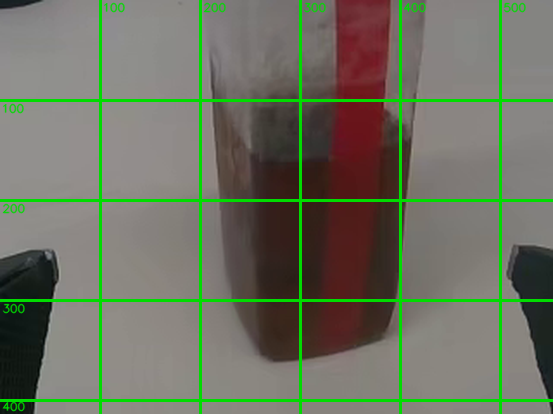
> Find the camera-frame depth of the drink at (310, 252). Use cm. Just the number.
18.6
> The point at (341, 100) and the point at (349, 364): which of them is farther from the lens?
point at (349, 364)
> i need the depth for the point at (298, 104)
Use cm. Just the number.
16.3
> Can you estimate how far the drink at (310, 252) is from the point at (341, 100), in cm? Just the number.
4.4
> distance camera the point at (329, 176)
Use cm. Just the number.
17.4
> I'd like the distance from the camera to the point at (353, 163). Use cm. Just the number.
17.4
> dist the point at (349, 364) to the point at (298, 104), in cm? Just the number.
8.3
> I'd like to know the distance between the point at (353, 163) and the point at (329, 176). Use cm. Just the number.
0.7
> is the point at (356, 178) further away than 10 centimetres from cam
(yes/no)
yes
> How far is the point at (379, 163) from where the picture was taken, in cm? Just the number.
17.6
